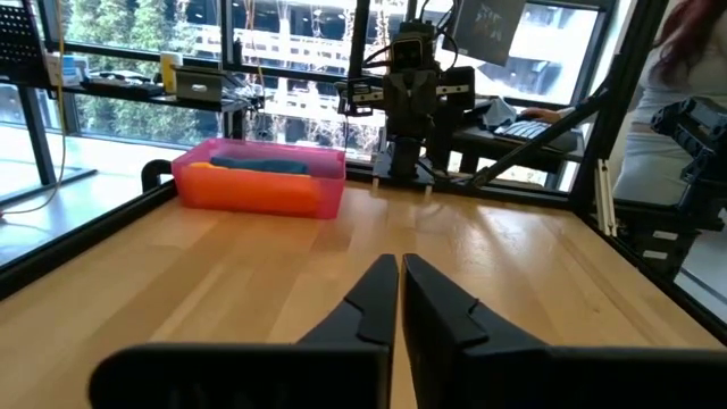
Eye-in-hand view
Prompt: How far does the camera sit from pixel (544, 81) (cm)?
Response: 331.3

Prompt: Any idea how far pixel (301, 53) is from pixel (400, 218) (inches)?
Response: 110.8

